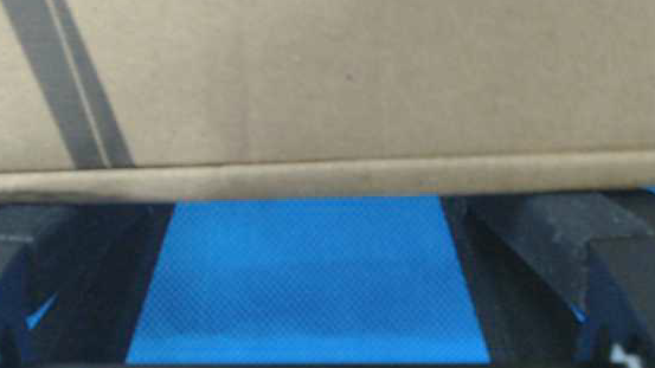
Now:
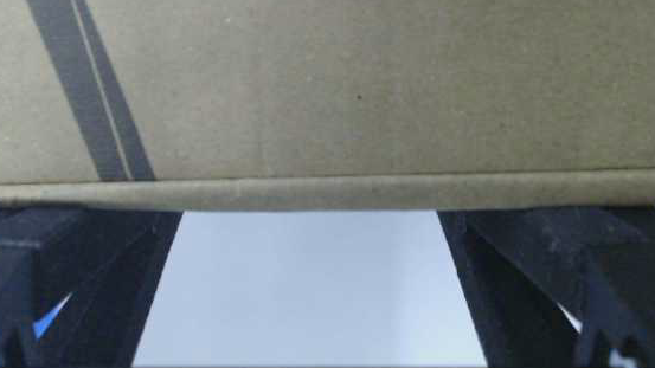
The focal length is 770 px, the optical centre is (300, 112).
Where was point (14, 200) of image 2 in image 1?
moved
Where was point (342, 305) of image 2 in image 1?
out of view
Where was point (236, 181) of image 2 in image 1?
moved
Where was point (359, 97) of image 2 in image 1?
moved
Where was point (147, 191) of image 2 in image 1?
moved
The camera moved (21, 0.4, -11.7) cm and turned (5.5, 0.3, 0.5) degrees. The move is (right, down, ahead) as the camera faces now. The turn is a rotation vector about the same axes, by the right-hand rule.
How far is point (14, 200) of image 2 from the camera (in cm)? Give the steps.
Match in image 1: it moved, so can't triangulate
Estimated depth ≈ 10.3 cm
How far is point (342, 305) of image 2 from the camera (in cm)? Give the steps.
Match in image 1: out of view, so can't triangulate
Estimated depth ≈ 32.0 cm
